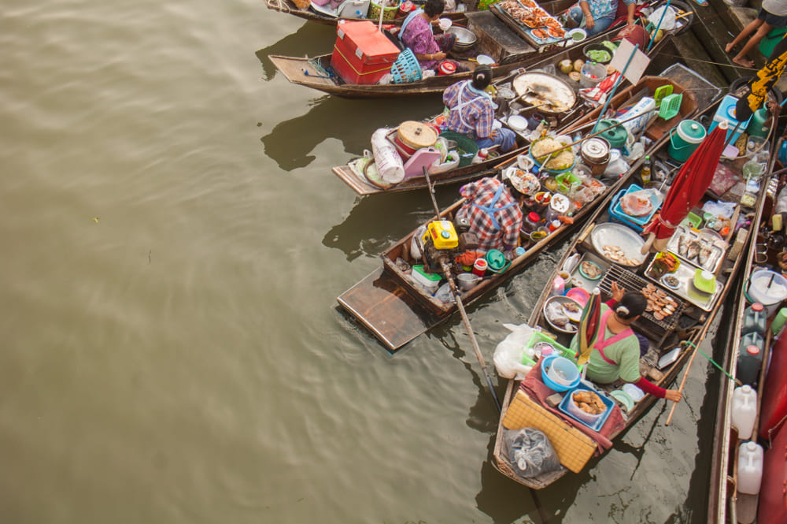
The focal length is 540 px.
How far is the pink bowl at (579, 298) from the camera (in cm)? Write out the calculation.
Opposite edges: (568, 289), (586, 302)
True size ≈ 30.3 cm
Apparent size = sqrt((586 - 568)^2 + (302 - 289)^2) = 22 px
Depth = focal length * true size / apparent size = 540 * 30.3 / 22 = 743.7 cm
